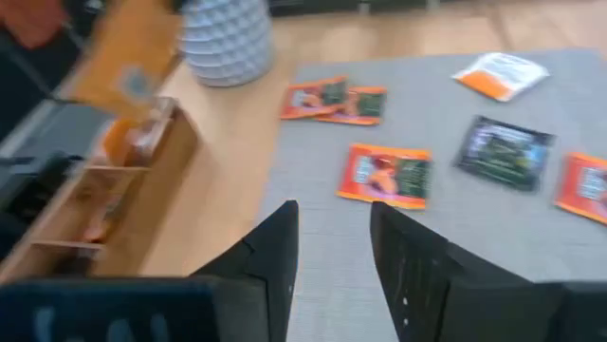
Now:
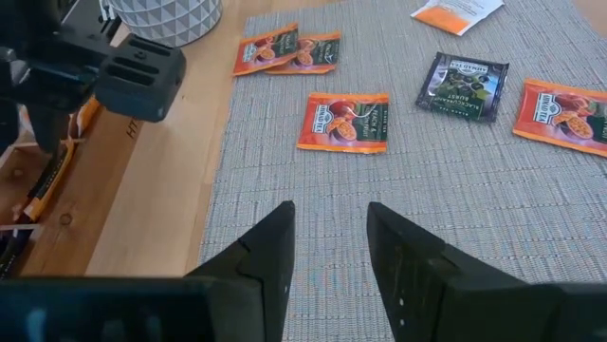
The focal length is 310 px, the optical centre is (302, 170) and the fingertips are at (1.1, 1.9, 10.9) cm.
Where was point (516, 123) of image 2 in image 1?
[559, 196]
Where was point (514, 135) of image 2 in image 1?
[557, 207]
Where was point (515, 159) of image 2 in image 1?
[556, 232]
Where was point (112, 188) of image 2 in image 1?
[164, 218]
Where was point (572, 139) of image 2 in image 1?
out of view
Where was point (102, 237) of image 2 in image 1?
[152, 263]
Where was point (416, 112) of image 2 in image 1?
[457, 173]
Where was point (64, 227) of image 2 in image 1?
[124, 250]
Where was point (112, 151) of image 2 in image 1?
[169, 181]
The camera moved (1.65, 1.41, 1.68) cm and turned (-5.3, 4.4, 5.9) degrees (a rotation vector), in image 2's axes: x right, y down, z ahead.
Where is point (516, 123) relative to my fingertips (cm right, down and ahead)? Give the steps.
Same point in image 1: (559, 196)
Lens distortion: small
Without the rotation = (559, 196) rotated by (5.3, -4.4, -5.9) degrees = (521, 143)
Disparity in y = 143 − 123 = 20 px
Pixels from centre = 143 − 170 = -27 px
Depth = (focal length × move down − pixels from centre × move ahead) / disparity = (310 × 1.41 − (-27) × 1.68) / 20 = (437.1 − (-45.36)) / 20 = 482.46 / 20 = 24.1 cm
Right of the camera ≈ 16.8 cm
Down from the camera ≈ -3.7 cm
From the fingertips = (right, down, depth) − fingertips = (16.8, -3.7, 24.1) − (1.1, 1.9, 10.9) = (15.7, -5.6, 13.2) cm
Would the fingertips close on that exact spot? no
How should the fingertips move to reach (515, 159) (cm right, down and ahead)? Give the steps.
Same point in image 1: (556, 232)
Lens distortion: small
Without the rotation = (556, 232) rotated by (5.3, -4.4, -5.9) degrees = (519, 177)
Disparity in y = 177 − 159 = 18 px
Pixels from centre = 177 − 170 = 7 px
Depth = (focal length × move down − pixels from centre × move ahead) / disparity = (310 × 1.41 − 7 × 1.68) / 18 = (437.1 − 11.76) / 18 = 425.34 / 18 = 23.6 cm
Right of the camera ≈ 16.4 cm
Down from the camera ≈ -0.9 cm
From the fingertips = (right, down, depth) − fingertips = (16.4, -0.9, 23.6) − (1.1, 1.9, 10.9) = (15.3, -2.8, 12.7) cm
Would the fingertips close on that exact spot? no
